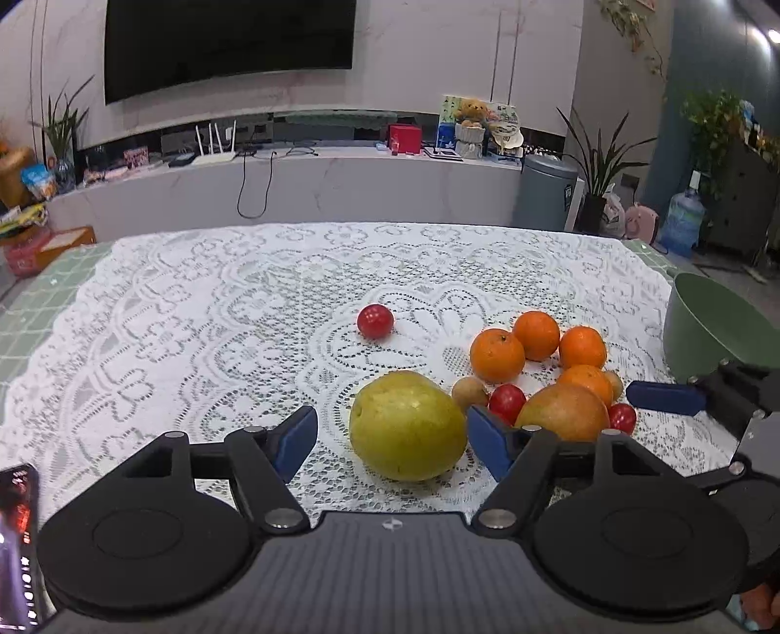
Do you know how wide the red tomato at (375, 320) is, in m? roughly 0.032 metres
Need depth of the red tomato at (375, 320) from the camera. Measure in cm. roughly 31.1 centimetres
